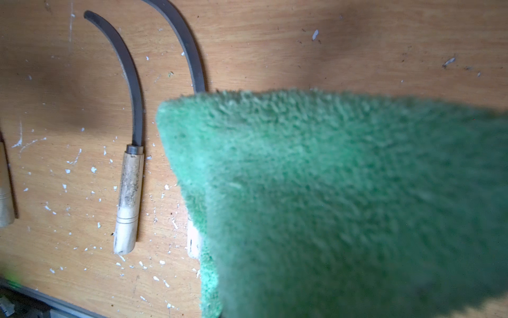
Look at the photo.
<question>Find the distance between the plain handle located at <129, 200> and the camera. I need it in centimeters.</question>
<answer>22.1 centimetres.</answer>
<question>How long is the plain handle located at <129, 200> in reality (centimeters)?</question>
<answer>12.7 centimetres.</answer>
